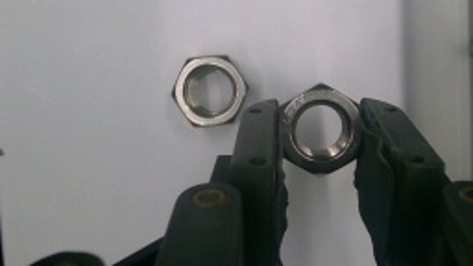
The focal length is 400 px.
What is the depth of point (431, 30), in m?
0.13
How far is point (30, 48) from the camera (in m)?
0.13
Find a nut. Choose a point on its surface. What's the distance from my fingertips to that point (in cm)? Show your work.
Where the fingertips would meet: pixel (317, 130), depth ≈ 11.2 cm
Nut: pixel (200, 65), depth ≈ 11.8 cm
Forward = object depth − fingertip depth = 11.8 − 11.2 = 0.6 cm
Right of the fingertips ≈ -3.4 cm
Down from the fingertips ≈ -1.9 cm
Straight-line distance = √(forward² + right² + down²) = √(0.6² + (-3.4)² + (-1.9)²) = 3.9 cm
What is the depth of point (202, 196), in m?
0.07
